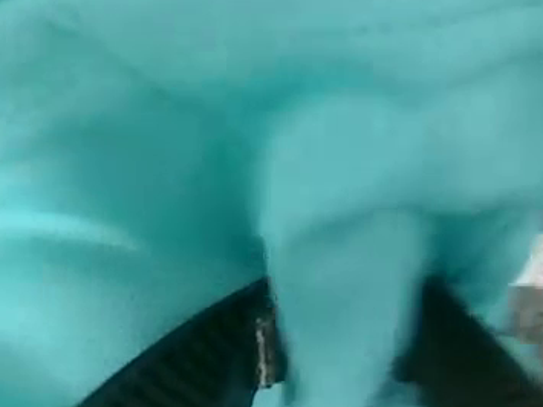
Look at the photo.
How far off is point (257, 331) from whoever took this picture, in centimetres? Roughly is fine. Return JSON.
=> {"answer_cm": 12}
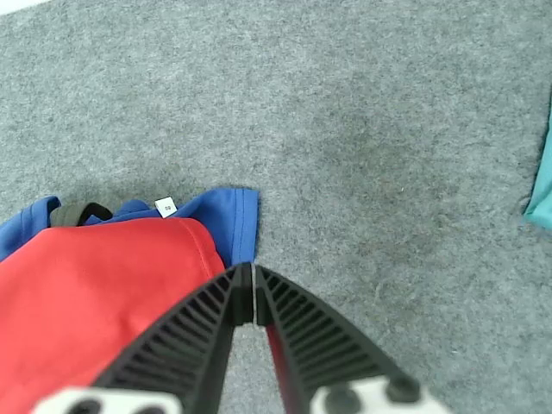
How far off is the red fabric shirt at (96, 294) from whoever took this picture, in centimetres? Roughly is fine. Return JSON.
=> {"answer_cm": 22}
